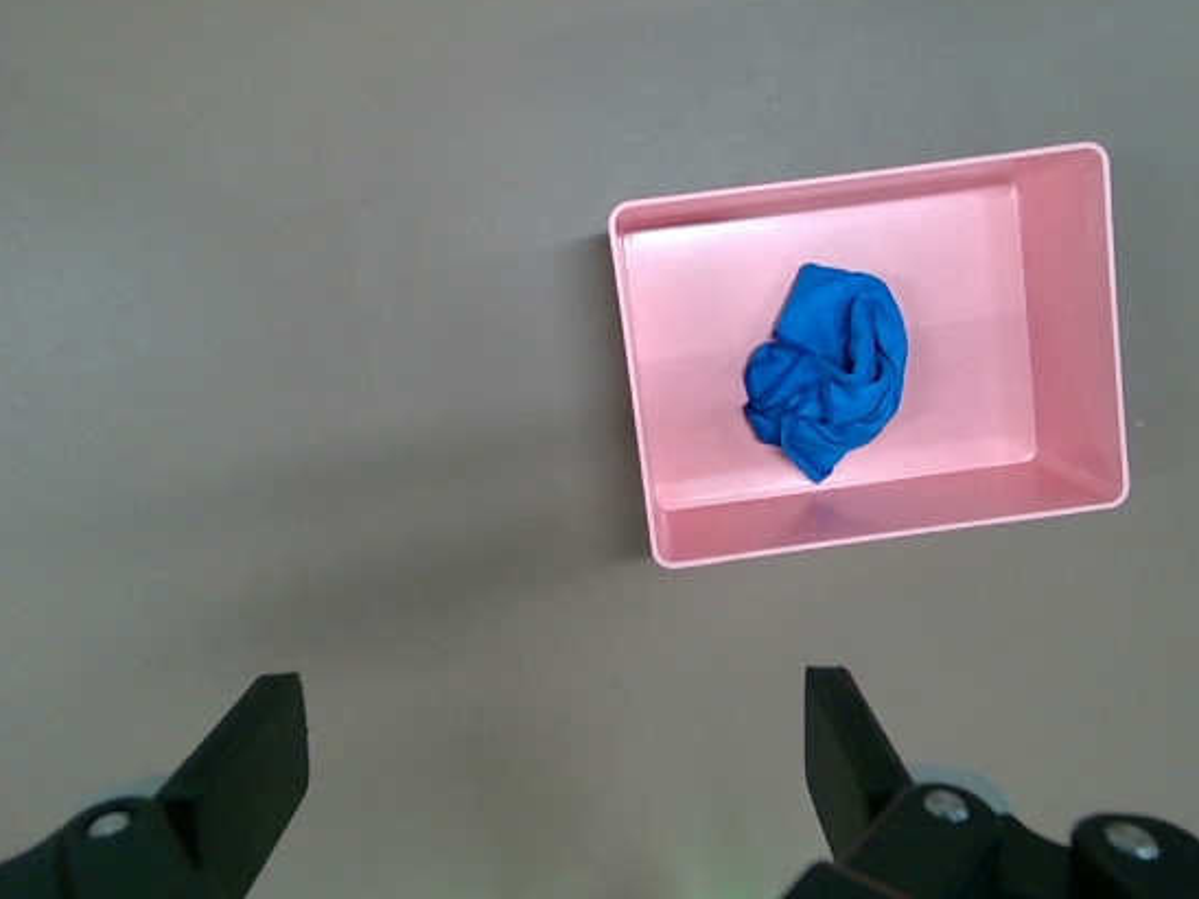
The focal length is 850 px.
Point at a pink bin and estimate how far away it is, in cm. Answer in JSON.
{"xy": [992, 248], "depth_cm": 63.7}
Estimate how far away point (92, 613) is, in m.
0.66
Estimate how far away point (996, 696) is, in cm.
68.2
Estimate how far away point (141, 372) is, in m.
0.64
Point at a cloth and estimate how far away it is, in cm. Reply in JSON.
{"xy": [821, 383], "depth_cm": 60.5}
